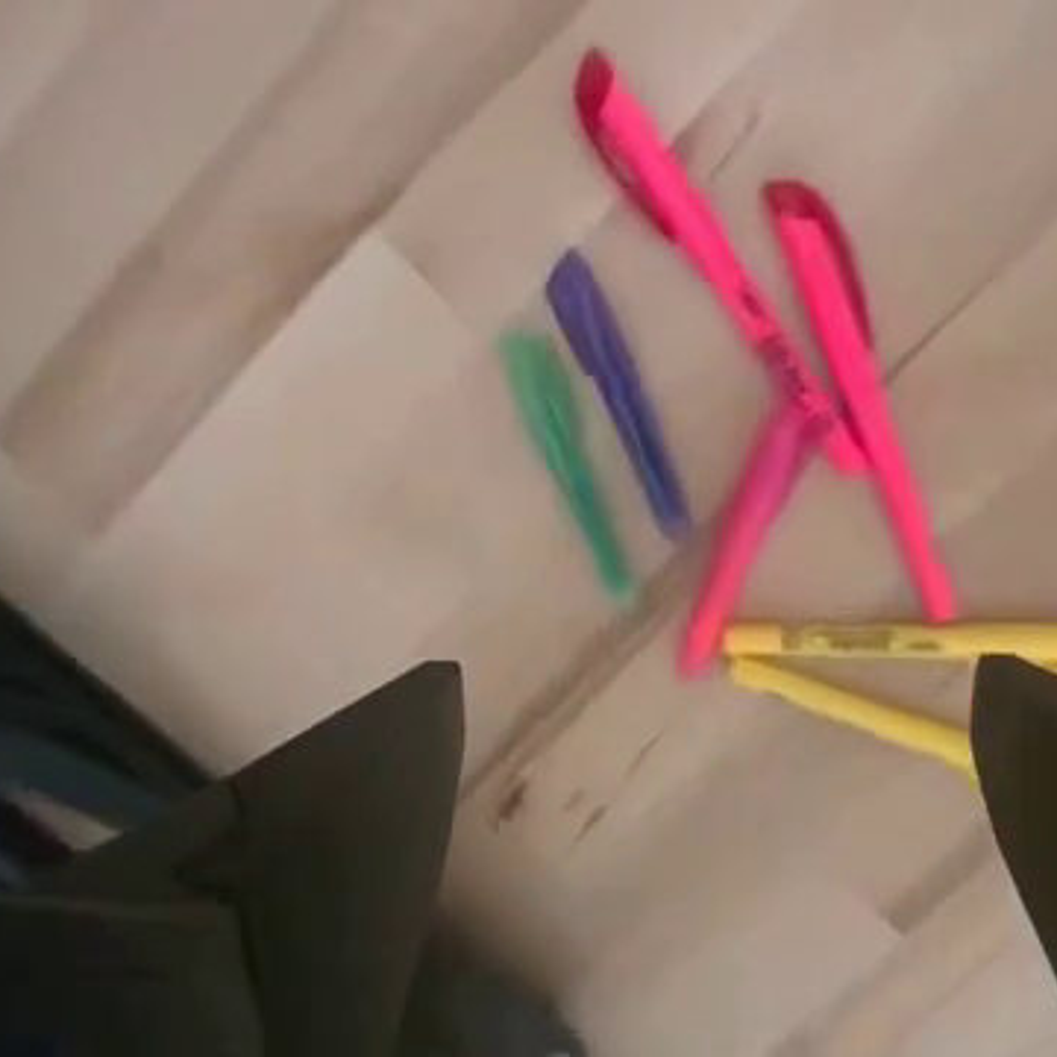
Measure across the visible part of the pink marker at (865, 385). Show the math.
Actual size ≈ 13.7 cm
Opposite edges: (791, 182), (951, 617)
Size in pixels = sqrt((951 - 791)^2 + (617 - 182)^2) = 463 px
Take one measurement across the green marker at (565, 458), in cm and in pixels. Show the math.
Actual size ≈ 8.2 cm
Opposite edges: (523, 332), (611, 594)
Size in pixels = sqrt((611 - 523)^2 + (594 - 332)^2) = 276 px
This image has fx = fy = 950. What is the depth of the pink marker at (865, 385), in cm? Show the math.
Depth = focal length * actual size / size in pixels = 950 * 13.7 / 463 = 28.1 cm
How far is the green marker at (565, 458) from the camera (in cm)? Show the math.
Depth = focal length * actual size / size in pixels = 950 * 8.2 / 276 = 28.2 cm
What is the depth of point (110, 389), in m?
0.28
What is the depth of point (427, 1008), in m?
0.28
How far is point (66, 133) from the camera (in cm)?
26.8
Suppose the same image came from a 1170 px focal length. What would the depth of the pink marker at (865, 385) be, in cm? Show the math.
Depth = focal length * actual size / size in pixels = 1170 * 13.7 / 463 = 34.6 cm
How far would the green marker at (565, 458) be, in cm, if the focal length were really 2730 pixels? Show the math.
Depth = focal length * actual size / size in pixels = 2730 * 8.2 / 276 = 81.1 cm
